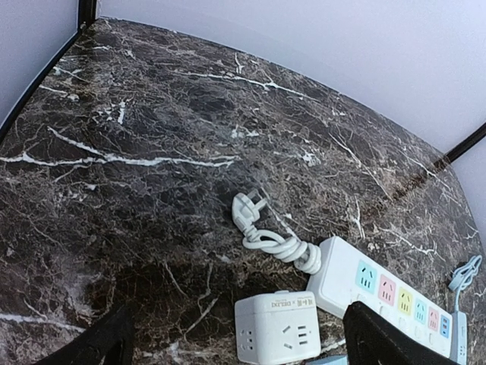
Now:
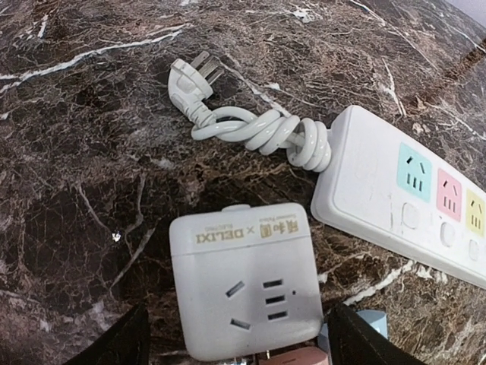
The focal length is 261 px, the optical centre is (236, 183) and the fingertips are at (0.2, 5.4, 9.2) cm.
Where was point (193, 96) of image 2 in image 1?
[249, 221]
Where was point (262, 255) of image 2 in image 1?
[298, 314]
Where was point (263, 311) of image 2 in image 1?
[297, 340]
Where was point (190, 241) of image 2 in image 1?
[269, 306]
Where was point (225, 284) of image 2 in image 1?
[282, 326]
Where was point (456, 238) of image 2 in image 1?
[390, 316]
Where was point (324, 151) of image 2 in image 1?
[318, 263]
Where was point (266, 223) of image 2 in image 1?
[300, 299]
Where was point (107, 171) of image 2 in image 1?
[186, 257]
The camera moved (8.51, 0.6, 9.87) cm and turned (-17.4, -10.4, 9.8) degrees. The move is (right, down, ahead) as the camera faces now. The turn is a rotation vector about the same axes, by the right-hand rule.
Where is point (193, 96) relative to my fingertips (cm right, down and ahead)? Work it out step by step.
Same point in image 1: (249, 221)
Lens distortion: small
With the camera's turn undone = (249, 221) rotated by (17.4, 10.4, -9.8) degrees = (297, 134)
Disparity in x = 297 − 193 = 104 px
Pixels from centre = 297 − 236 = 61 px
Depth = (focal length × move right − pixels from centre × move ahead) ÷ disparity = (261 × 8.51 − 61 × 9.87) ÷ 104 = (2221.11 − 602.07) ÷ 104 = 1619.04 ÷ 104 = 15.6 cm
Right of the camera ≈ -2.7 cm
Down from the camera ≈ -5.4 cm
Offset = (right, down, depth) − fingertips = (-2.7, -5.4, 15.6) − (0.2, 5.4, 9.2) = (-2.9, -10.8, 6.4) cm
Between the fingers? no
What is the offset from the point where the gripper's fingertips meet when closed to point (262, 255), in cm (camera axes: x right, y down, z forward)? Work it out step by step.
Same point in image 1: (298, 314)
Lens distortion: too large to triangulate
Estimated depth ≈ 9.3 cm
Right of the camera = (x − centre x) × depth ÷ focal length = (262 − 236) × 9.3 ÷ 261 = 0.9 cm
Down from the camera = (y − centre y) × depth ÷ focal length = (255 − 183) × 9.3 ÷ 261 = 2.6 cm
Offset = (right, down, depth) − fingertips = (0.9, 2.6, 9.3) − (0.2, 5.4, 9.2) = (0.7, -2.8, 0.1) cm
Between the fingers? no
